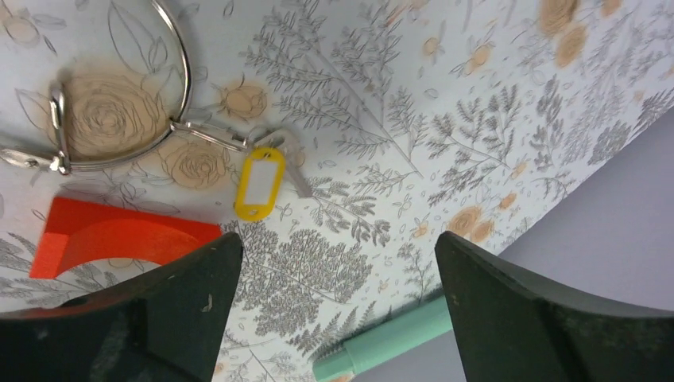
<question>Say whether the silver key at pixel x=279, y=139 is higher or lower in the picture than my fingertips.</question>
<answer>In the picture, the silver key at pixel x=279, y=139 appears higher than the fingertips.</answer>
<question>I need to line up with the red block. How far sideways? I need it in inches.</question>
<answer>Taken left-right from the claw, the red block is located 4.2 in left.</answer>
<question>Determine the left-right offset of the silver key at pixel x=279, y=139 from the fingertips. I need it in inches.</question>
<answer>With respect to the gripper tips, the lateral displacement of the silver key at pixel x=279, y=139 is 1.2 in left.</answer>
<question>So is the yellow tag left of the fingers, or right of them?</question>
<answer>Measured against the claw, the yellow tag lies left.</answer>
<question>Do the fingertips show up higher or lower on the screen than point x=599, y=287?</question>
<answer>The fingertips are higher in the photo.</answer>
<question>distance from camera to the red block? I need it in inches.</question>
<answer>The red block sits 5.9 in from the camera.</answer>
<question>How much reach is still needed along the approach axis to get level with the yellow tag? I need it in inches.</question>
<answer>Depth-wise, along the approach, the yellow tag lies in front of the fingers by 1.9 in.</answer>
